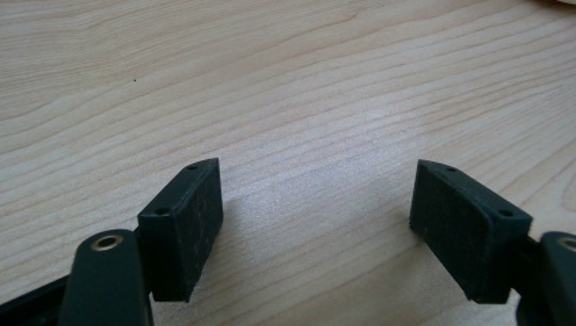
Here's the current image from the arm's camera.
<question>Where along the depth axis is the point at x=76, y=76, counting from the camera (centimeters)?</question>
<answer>14.0 centimeters</answer>
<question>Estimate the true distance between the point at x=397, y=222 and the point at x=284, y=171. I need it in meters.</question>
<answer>0.045 meters</answer>
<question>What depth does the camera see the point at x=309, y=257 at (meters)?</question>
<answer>0.099 meters</answer>
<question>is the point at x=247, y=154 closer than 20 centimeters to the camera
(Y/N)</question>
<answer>Y</answer>
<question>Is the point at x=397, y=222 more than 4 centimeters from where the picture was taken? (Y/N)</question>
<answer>Y</answer>
